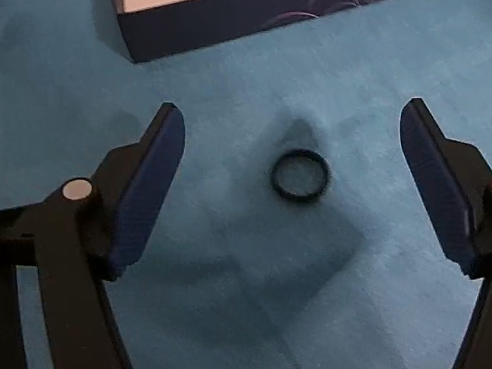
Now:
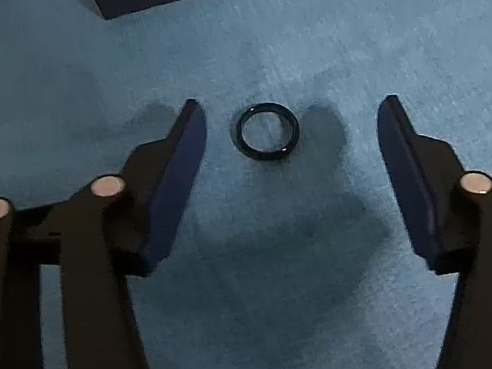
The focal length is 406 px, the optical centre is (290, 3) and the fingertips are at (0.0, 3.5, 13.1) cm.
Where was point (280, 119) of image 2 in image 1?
[311, 164]
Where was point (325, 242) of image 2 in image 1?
[354, 275]
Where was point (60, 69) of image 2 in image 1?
[91, 112]
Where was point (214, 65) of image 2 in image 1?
[245, 112]
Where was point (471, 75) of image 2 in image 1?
[484, 116]
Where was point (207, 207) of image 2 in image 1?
[245, 247]
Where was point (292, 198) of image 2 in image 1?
[324, 236]
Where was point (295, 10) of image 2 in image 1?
[320, 58]
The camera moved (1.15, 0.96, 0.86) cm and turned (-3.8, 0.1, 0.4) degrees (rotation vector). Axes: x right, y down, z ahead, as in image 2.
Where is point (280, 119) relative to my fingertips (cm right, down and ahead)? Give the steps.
Same point in image 1: (311, 164)
Lens distortion: small
With the camera's turn undone = (311, 164) rotated by (3.8, -0.1, -0.4) degrees = (311, 133)
Shift in x = 311 − 280 = 31 px
Pixels from centre = 311 − 290 = 21 px
Depth = (focal length × move right − pixels from centre × move ahead) / shift = (406 × 1.15 − 21 × 0.86) / 31 = (466.9 − 18.06) / 31 = 448.84 / 31 = 14.5 cm
Right of the camera ≈ -0.4 cm
Down from the camera ≈ 4.3 cm
Offset = (right, down, depth) − fingertips = (-0.4, 4.3, 14.5) − (0.0, 3.5, 13.1) = (-0.4, 0.8, 1.4) cm
Would the fingertips close on that exact spot? maybe
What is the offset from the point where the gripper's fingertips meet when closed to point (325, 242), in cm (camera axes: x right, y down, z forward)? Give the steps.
Same point in image 1: (354, 275)
Lens distortion: too large to triangulate
Estimated depth ≈ 11.1 cm
Right of the camera ≈ 1.1 cm
Down from the camera ≈ 7.5 cm
Offset = (right, down, depth) − fingertips = (1.1, 7.5, 11.1) − (0.0, 3.5, 13.1) = (1.1, 4.0, -2.0) cm
Would the fingertips close on that exact spot? no
